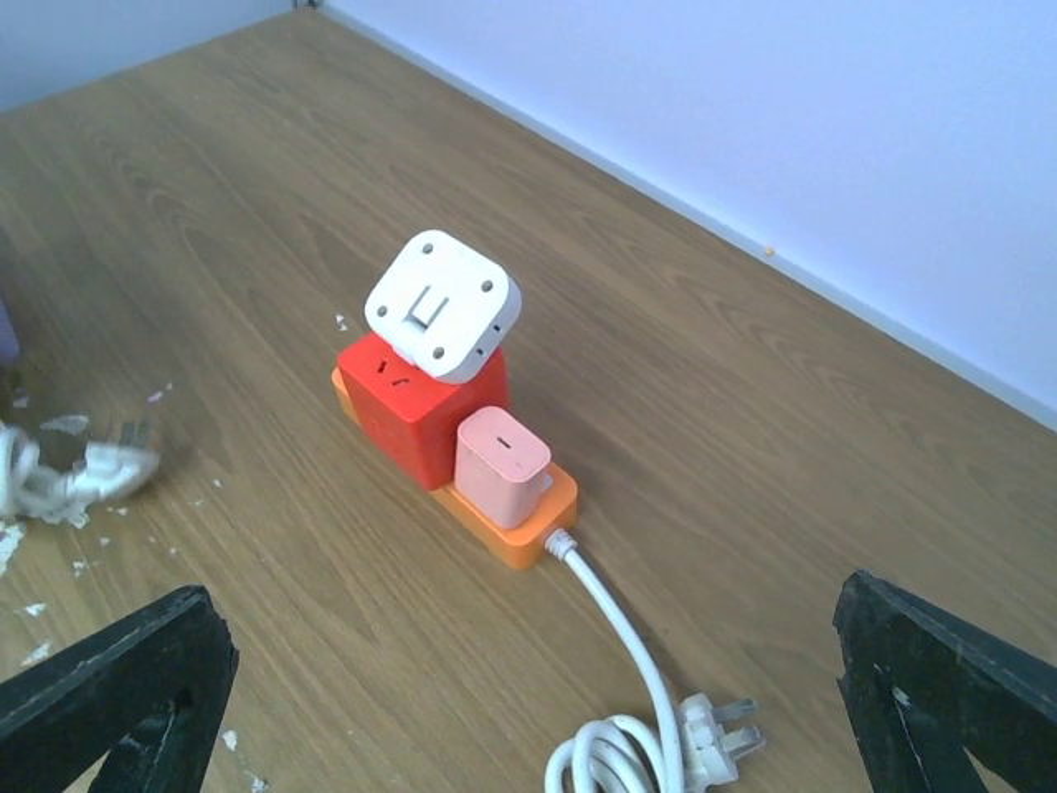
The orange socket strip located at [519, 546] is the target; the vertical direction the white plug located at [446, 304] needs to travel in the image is down.
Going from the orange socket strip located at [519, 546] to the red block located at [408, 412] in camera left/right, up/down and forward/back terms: 48 mm left, 65 mm up and 30 mm back.
